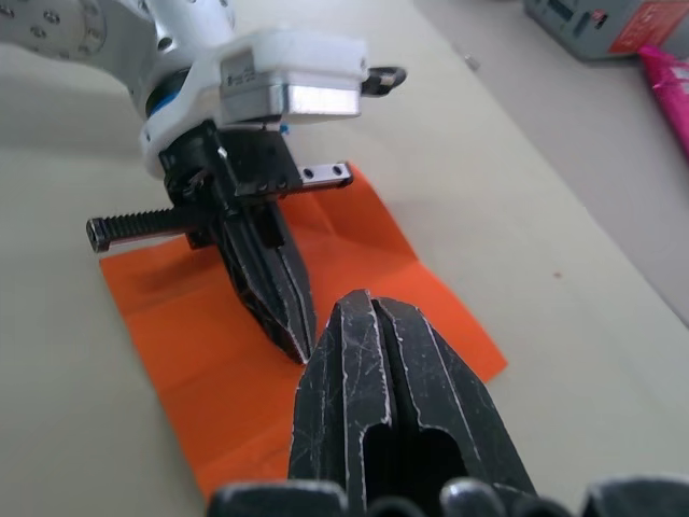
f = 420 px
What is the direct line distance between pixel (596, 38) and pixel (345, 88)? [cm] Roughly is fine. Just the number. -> 42
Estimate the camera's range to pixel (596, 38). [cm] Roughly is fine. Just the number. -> 42
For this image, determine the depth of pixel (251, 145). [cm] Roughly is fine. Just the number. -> 17
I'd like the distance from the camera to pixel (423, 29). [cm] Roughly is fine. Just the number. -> 40
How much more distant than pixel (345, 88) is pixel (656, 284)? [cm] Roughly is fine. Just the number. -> 13
